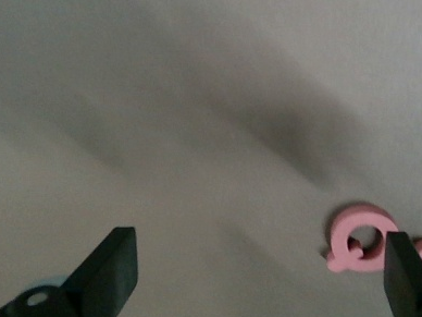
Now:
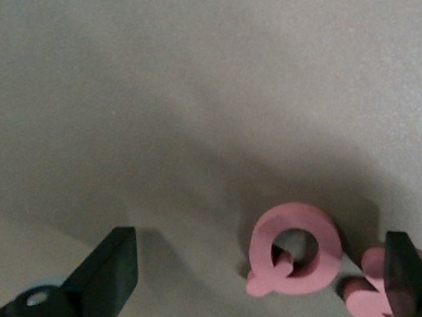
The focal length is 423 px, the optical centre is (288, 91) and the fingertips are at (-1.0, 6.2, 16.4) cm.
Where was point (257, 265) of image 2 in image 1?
[335, 249]
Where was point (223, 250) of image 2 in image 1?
[309, 237]
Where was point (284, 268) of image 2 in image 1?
[356, 253]
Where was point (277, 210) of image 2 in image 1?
[352, 212]
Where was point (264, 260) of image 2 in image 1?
[341, 247]
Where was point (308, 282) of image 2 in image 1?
[374, 263]
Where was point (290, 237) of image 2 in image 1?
[361, 231]
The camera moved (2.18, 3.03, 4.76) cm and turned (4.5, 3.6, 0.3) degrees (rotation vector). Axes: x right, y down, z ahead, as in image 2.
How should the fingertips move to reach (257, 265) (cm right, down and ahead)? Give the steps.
Match in image 1: (335, 249)
Lens distortion: small
Without the rotation = (335, 249) rotated by (-4.5, -3.6, -0.3) degrees = (310, 287)
Parallax in x = 310 - 257 = 53 px
Pixels from centre = 310 - 288 = 22 px
Depth = (focal length * move right - pixels from centre * move ahead) / parallax = (423 * 2.18 - 22 * 4.76) / 53 = (922.14 - 104.72) / 53 = 817.42 / 53 = 15.4 cm
Right of the camera = (x - centre x) * depth / focal length = (257 - 288) * 15.4 / 423 = -1.1 cm
Down from the camera = (y - centre y) * depth / focal length = (265 - 91) * 15.4 / 423 = 6.3 cm
From the fingertips = (right, down, depth) - fingertips = (-1.1, 6.3, 15.4) - (-1.0, 6.2, 16.4) = (-0.1, 0.1, -1.0) cm
Is that point where the fingertips would close? yes
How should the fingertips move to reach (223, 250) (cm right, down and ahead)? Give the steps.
Match in image 1: (309, 237)
Lens distortion: small
Without the rotation = (309, 237) rotated by (-4.5, -3.6, -0.3) degrees = (284, 275)
Parallax in x = 284 - 223 = 61 px
Pixels from centre = 284 - 288 = -4 px
Depth = (focal length * move right - pixels from centre * move ahead) / parallax = (423 * 2.18 - (-4) * 4.76) / 61 = (922.14 - (-19.04)) / 61 = 941.18 / 61 = 15.4 cm
Right of the camera = (x - centre x) * depth / focal length = (223 - 288) * 15.4 / 423 = -2.4 cm
Down from the camera = (y - centre y) * depth / focal length = (250 - 91) * 15.4 / 423 = 5.8 cm
From the fingertips = (right, down, depth) - fingertips = (-2.4, 5.8, 15.4) - (-1.0, 6.2, 16.4) = (-1.4, -0.4, -1.0) cm
Is that point where the fingertips would close? yes
